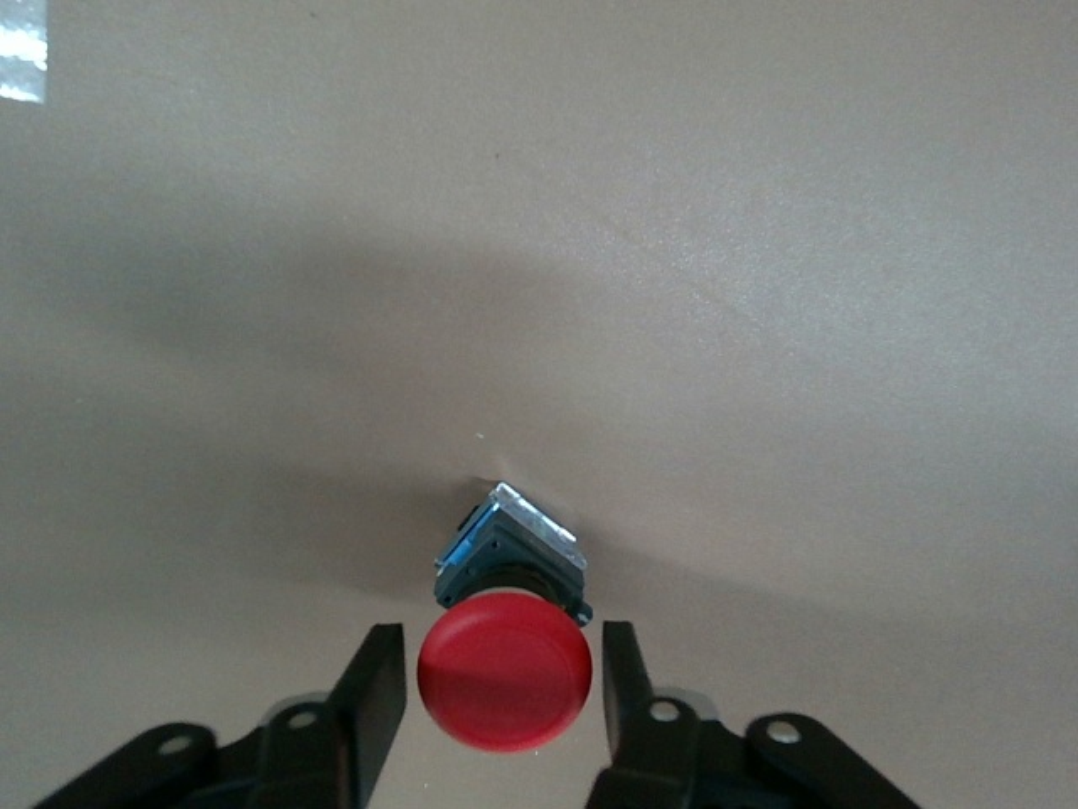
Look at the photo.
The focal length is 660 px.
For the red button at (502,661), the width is 0.037 m.
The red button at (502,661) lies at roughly 0.139 m from the camera.
